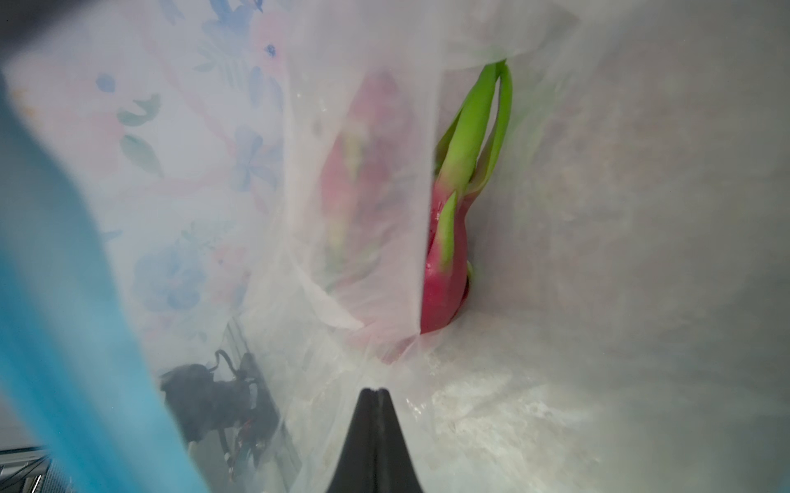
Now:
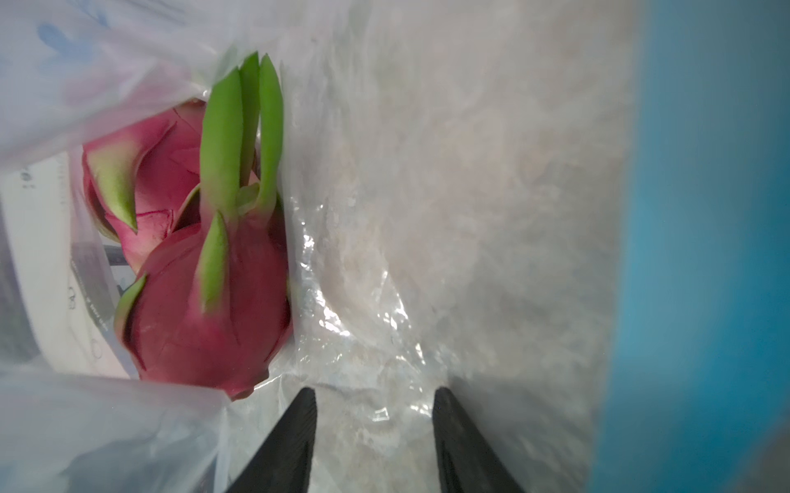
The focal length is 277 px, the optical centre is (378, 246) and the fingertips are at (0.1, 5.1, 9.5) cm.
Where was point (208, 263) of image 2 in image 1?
[446, 231]
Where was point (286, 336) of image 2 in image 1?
[462, 307]
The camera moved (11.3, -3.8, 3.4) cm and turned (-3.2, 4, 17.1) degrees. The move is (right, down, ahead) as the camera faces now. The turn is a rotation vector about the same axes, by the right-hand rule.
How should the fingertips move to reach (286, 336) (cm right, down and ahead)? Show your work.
Match in image 1: (462, 307)
Lens distortion: small
With the camera's turn undone = (462, 307) rotated by (3.2, -4, -17.1) degrees = (452, 266)
Shift in x = 452 - 286 = 166 px
Pixels from centre = 452 - 378 = 74 px
Depth = (focal length * move right - pixels from centre * move ahead) / shift = (277 * 11.3 - 74 * 3.4) / 166 = (3130.1 - 251.6) / 166 = 2878.5 / 166 = 17.3 cm
Right of the camera ≈ -5.7 cm
Down from the camera ≈ 5.2 cm
From the fingertips = (right, down, depth) - fingertips = (-5.7, 5.2, 17.3) - (0.1, 5.1, 9.5) = (-5.8, 0.1, 7.8) cm
Would closing now pinch that exact spot? no
